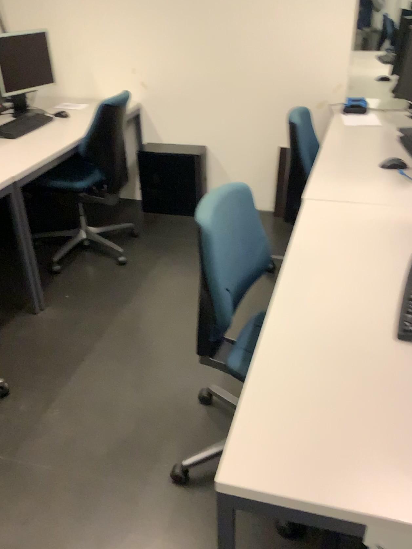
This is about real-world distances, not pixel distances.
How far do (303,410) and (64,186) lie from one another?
229 cm

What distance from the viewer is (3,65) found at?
3.20 m

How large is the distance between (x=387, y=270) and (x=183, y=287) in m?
1.55

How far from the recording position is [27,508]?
1.72m

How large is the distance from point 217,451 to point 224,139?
96.1 inches

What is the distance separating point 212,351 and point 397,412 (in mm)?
750

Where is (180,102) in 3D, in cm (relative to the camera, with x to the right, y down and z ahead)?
(-18, -120, 368)

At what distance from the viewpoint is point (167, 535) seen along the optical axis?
1.63 m

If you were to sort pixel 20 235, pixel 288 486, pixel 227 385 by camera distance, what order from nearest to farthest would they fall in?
pixel 288 486 → pixel 227 385 → pixel 20 235

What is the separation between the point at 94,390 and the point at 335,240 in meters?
1.18

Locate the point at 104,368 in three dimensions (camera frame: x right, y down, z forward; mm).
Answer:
(-458, 422, 2355)

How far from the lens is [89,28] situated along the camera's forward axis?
3609mm

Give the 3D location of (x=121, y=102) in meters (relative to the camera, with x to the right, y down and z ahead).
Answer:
(-0.56, -1.14, 3.49)

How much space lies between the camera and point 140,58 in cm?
361

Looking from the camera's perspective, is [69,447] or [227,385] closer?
[69,447]

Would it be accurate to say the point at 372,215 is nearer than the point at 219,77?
Yes

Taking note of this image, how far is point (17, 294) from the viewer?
2.91 metres

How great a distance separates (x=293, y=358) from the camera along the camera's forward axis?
123cm

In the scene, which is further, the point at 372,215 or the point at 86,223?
the point at 86,223

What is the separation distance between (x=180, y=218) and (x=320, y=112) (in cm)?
125

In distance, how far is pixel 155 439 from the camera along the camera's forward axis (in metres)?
1.98

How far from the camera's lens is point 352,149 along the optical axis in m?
2.81

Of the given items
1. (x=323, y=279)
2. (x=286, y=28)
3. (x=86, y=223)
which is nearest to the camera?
(x=323, y=279)
